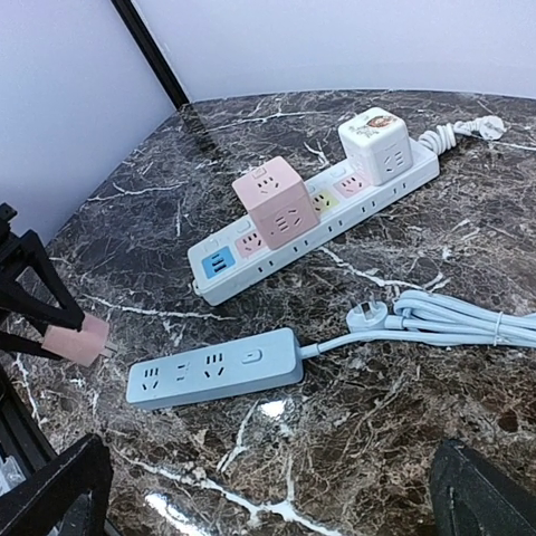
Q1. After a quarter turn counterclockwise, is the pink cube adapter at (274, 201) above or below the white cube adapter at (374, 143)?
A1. below

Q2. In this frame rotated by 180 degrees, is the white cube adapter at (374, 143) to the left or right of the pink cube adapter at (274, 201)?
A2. left

